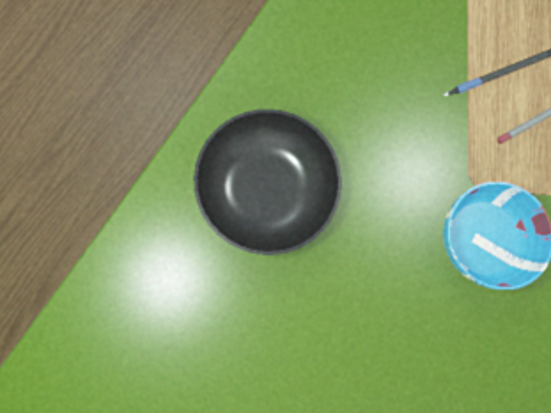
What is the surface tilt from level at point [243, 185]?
approx. 0°
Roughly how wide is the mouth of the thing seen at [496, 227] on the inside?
approx. 0.09m
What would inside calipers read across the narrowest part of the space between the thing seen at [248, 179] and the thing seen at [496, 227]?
approx. 0.09m
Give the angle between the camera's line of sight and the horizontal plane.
approx. 80°
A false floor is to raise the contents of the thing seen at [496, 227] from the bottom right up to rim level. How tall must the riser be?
approx. 0.03m
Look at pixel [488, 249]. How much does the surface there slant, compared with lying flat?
approx. 0°
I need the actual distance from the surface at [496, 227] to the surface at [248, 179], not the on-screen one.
approx. 0.22m
